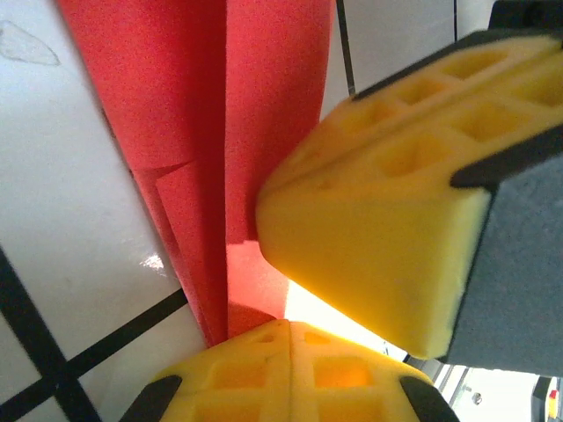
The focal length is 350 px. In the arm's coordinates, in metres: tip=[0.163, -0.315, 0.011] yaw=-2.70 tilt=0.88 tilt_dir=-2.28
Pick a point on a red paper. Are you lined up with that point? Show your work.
Red paper: at (264, 132)
Going straight down, the gripper lands at: (275, 335)
Offset right in the image ≈ -0.013 m
Offset up in the image ≈ 0.054 m
Image right, in the arm's axes = (cos(yaw), sin(yaw)) = (cos(-2.70), sin(-2.70)) = (-0.904, -0.427)
Image up, in the arm's axes = (-sin(yaw), cos(yaw)) = (0.427, -0.904)
Move = offset right * image right + offset up * image up = -0.013 * (-0.904, -0.427) + 0.054 * (0.427, -0.904) = (0.035, -0.043) m
New position = tip + move = (0.163, -0.315) + (0.035, -0.043) = (0.198, -0.358) m
Distance to move = sqrt(0.035^2 + (-0.043)^2) = 0.055 m
Lined up (within 0.02 m)? 0.055 >= 0.02, so no
